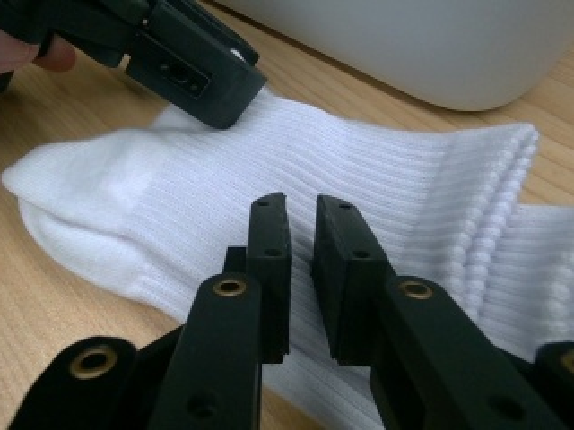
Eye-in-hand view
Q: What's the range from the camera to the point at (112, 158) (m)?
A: Around 0.127 m.
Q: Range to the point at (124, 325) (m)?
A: Around 0.105 m.
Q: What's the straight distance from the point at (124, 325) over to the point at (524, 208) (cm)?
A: Around 11.8 cm.
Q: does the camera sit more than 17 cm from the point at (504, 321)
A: No.
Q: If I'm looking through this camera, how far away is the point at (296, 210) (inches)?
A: Around 4.6 in.
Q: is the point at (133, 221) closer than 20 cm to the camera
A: Yes.
